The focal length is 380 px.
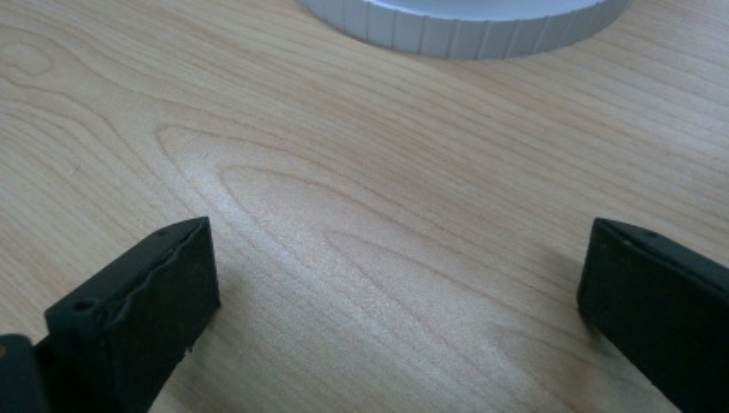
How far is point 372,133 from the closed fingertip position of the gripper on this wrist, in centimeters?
3.1

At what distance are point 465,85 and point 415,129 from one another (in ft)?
0.087

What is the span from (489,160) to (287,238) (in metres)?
0.064

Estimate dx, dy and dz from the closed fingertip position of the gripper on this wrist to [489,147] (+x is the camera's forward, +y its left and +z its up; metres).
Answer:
(0.004, -0.030, 0.025)

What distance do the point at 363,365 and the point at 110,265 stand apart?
0.057 meters

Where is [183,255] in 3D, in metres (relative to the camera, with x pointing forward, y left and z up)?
(0.071, 0.034, -0.009)

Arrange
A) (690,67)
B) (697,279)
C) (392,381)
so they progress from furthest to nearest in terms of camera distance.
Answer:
(690,67) → (392,381) → (697,279)

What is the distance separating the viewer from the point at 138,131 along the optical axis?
120mm

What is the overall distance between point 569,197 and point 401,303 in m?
0.059

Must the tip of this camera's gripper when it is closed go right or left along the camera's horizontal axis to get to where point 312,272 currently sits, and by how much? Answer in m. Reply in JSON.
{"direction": "left", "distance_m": 0.022}

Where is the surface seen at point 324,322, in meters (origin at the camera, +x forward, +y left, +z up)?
(0.093, 0.010, -0.029)

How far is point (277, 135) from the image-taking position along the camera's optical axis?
119 millimetres

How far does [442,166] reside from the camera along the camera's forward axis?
113 mm

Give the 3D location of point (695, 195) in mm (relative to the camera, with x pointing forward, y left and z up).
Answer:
(108, -96, 3)

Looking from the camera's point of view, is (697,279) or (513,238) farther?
(513,238)

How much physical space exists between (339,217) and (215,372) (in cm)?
4.9

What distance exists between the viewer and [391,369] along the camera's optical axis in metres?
0.088

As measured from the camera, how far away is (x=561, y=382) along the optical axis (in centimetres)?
8.6

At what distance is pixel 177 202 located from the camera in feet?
0.355

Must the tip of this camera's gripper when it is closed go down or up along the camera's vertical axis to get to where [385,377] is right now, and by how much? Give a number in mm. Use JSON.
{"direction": "down", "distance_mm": 33}

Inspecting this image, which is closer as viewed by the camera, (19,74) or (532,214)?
(532,214)

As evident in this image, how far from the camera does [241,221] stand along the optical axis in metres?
0.105

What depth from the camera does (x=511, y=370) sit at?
87mm

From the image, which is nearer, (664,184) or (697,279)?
(697,279)

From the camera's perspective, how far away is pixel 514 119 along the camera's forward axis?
0.398 feet

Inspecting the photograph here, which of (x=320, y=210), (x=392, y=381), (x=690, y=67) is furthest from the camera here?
(x=690, y=67)

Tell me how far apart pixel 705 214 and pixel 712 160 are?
2.0 centimetres
